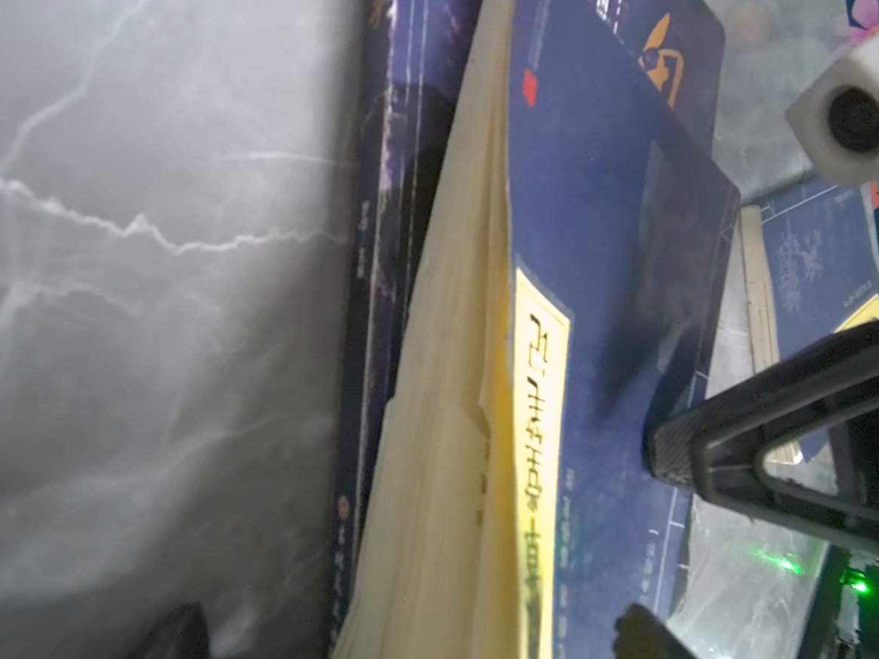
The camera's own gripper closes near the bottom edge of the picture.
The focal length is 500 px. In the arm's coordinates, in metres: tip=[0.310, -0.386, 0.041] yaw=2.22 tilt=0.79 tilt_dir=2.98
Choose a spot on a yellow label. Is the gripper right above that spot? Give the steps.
Yellow label: at (542, 323)
Where the gripper would land: (348, 595)
Gap right in the picture ≈ 0.031 m
Gap up in the picture ≈ 0.057 m
Picture right, in the arm's axes = (cos(yaw), sin(yaw)) = (cos(2.22), sin(2.22)) = (-0.605, 0.797)
Picture up, in the arm's axes = (-sin(yaw), cos(yaw)) = (-0.797, -0.605)
Move = gap right × picture right + gap up × picture up = 0.031 × (-0.605, 0.797) + 0.057 × (-0.797, -0.605) = (-0.064, -0.010) m
Target = tip + move = (0.310, -0.386) + (-0.064, -0.010) = (0.246, -0.396) m
Distance to move = √((-0.064)² + (-0.010)²) = 0.065 m
Lined up (within 0.02 m)? 0.065 ≥ 0.02, so no
